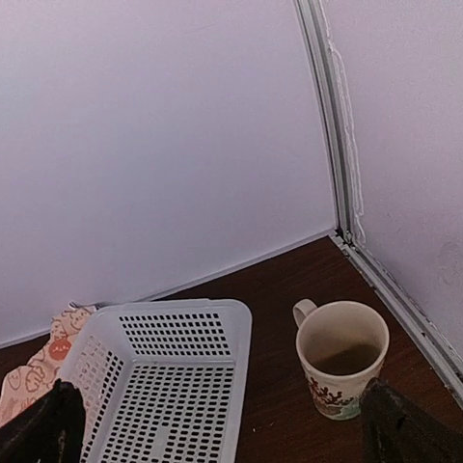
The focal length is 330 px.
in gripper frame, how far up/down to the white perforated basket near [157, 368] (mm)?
down 310
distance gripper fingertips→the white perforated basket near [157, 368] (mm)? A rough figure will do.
436
